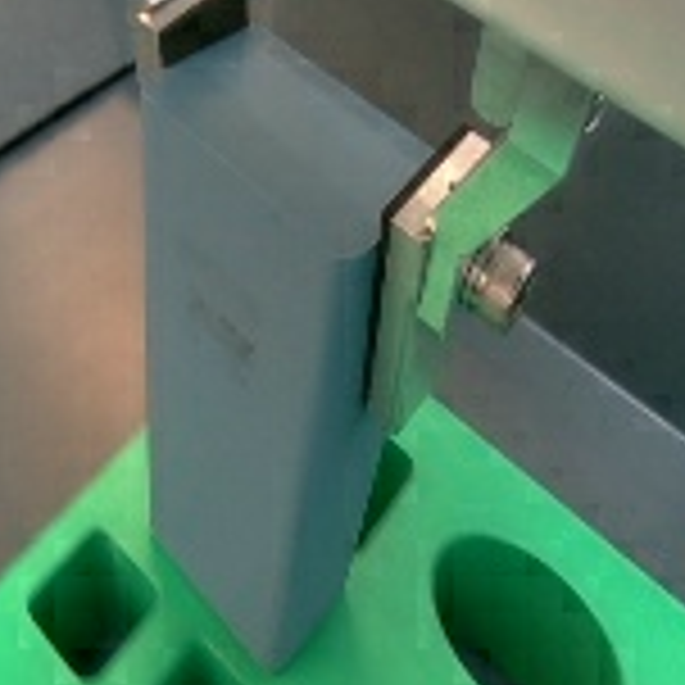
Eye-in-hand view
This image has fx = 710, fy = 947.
Less than 20 cm from the camera: is that where the spot at 605,283 is?
Answer: No
From where this photo was taken, how far away is the spot at 29,34? Give it in centimeters.
Answer: From the viewpoint of this photo, the spot at 29,34 is 35.5 cm away.
With the spot at 174,546 as zero, what's the depth of the spot at 442,496? Give it in centimeters.
Answer: The range offset of the spot at 442,496 beyond the spot at 174,546 is 3.5 cm.
between the spot at 179,401 and the spot at 337,24 which is further from camera
Answer: Comparing the spot at 179,401 with the spot at 337,24, the object at greater depth is the spot at 337,24.
